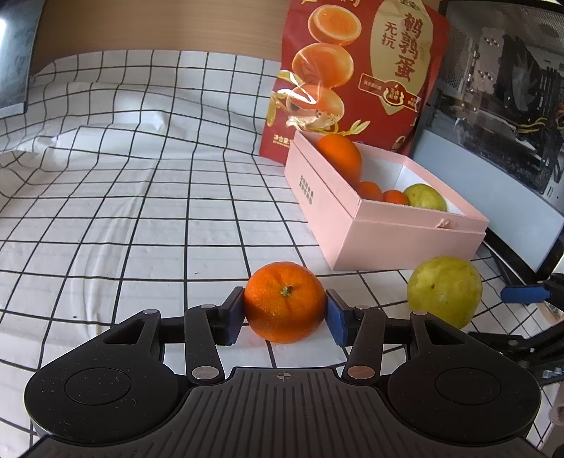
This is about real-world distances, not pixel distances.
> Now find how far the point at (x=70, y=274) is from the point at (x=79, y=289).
approx. 1.8 centimeters
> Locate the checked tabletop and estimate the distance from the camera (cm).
(x=116, y=225), 20.3 centimeters
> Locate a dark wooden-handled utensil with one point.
I'd need a view that shows the dark wooden-handled utensil, and this one doesn't.
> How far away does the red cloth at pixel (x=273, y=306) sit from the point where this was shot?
This photo doesn't show any red cloth.
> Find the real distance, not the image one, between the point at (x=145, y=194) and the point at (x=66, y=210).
approx. 9.1 centimeters
